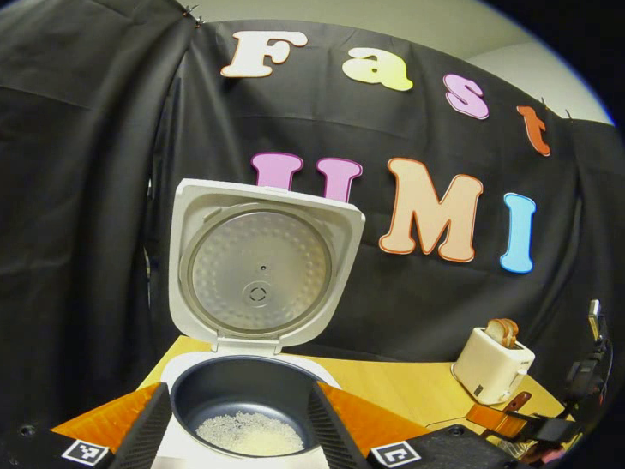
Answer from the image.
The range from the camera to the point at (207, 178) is 71.4cm.
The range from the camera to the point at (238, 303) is 32.5cm.
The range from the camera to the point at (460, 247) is 73.2cm.
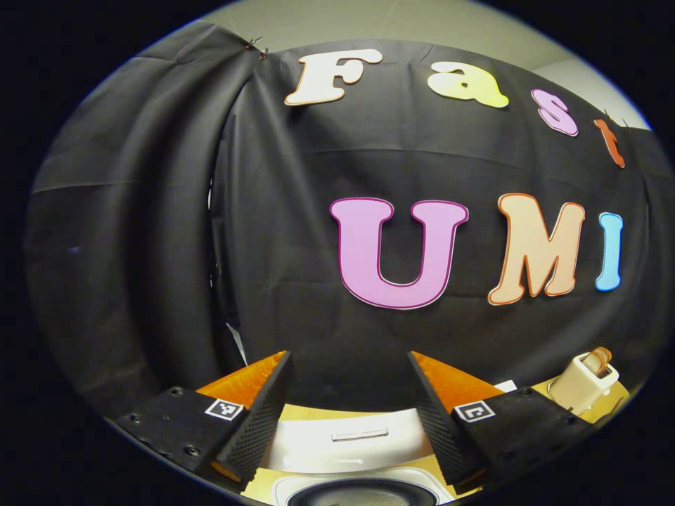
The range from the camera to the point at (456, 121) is 37.7cm.
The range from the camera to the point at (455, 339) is 46.2cm.
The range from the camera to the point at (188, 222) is 40.3cm.
